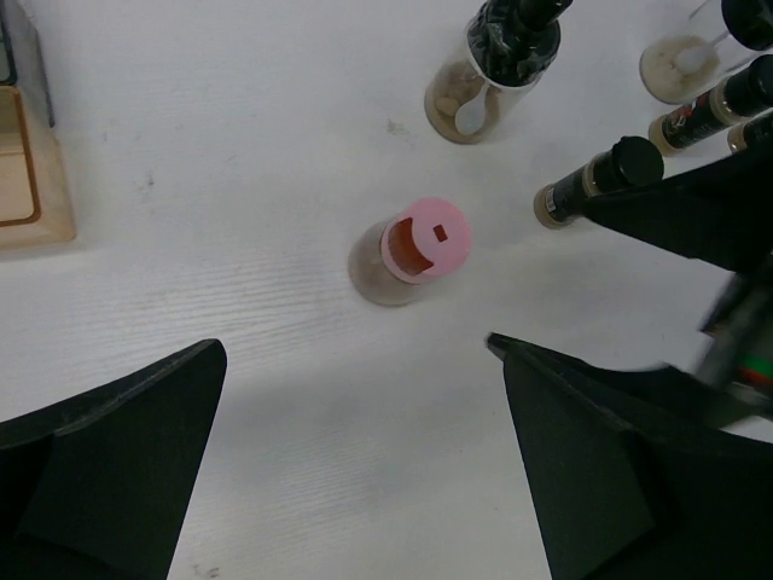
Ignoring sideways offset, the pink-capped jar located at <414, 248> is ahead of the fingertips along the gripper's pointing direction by 0.11 metres.
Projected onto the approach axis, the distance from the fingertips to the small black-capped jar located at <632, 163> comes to 0.19 metres.
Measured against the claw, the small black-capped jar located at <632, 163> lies right.
